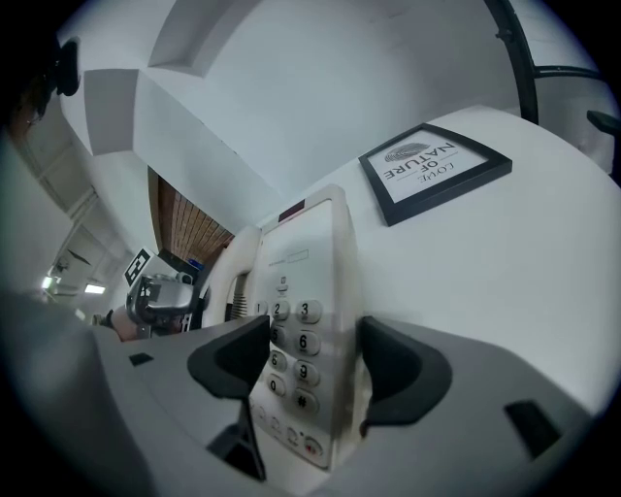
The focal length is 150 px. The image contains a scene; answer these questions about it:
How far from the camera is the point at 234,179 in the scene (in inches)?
16.79

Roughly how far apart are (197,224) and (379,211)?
138.6 cm

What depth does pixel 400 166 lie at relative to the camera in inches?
6.87

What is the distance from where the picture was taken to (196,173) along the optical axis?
42.3 centimetres

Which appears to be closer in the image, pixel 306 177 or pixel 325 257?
pixel 325 257

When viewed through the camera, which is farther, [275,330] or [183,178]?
[183,178]

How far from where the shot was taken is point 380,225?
15.5 cm

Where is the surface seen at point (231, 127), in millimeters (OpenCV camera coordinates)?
(-213, -309, 298)

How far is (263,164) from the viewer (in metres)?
0.38

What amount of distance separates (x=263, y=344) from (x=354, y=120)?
397 millimetres

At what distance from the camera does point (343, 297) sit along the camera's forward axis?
7.3 centimetres

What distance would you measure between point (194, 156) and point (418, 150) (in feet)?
1.99

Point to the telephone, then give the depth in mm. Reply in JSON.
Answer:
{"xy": [310, 281], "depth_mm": 86}

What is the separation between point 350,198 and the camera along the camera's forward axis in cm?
22.7

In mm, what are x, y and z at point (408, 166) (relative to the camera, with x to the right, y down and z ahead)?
(129, -105, 163)

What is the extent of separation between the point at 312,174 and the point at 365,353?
0.40m

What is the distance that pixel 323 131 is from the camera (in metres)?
0.29

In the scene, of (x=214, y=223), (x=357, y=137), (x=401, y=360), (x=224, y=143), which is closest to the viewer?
(x=401, y=360)
